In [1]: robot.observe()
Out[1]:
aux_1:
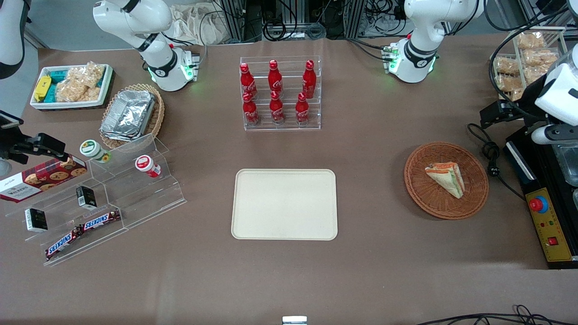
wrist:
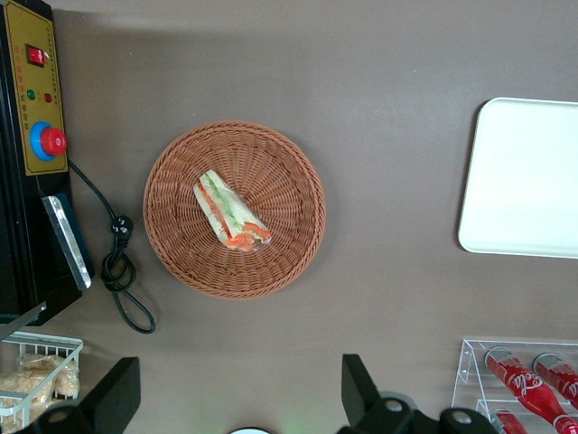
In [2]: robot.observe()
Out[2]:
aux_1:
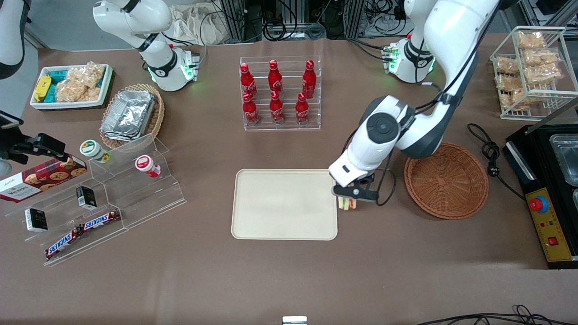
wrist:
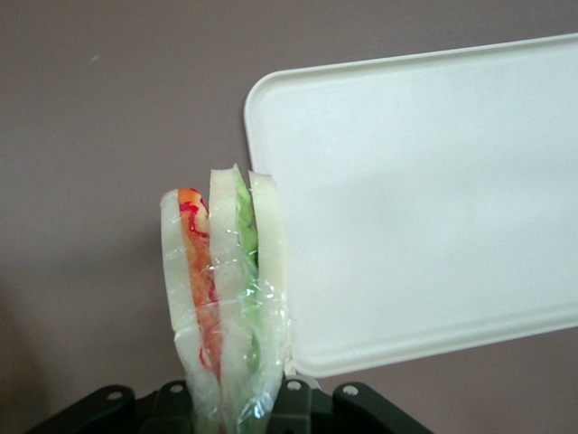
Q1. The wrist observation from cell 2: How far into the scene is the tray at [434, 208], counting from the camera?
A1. about 31.7 cm

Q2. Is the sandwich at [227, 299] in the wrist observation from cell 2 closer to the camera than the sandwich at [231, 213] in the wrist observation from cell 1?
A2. yes

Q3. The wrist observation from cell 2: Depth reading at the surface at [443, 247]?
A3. about 32.1 cm

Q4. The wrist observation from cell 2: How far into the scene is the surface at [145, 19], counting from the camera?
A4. about 28.0 cm

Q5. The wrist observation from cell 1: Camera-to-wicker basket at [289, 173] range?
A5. about 58.8 cm

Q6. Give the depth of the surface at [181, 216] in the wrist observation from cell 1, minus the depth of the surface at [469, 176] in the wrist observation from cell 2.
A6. 29.3 cm

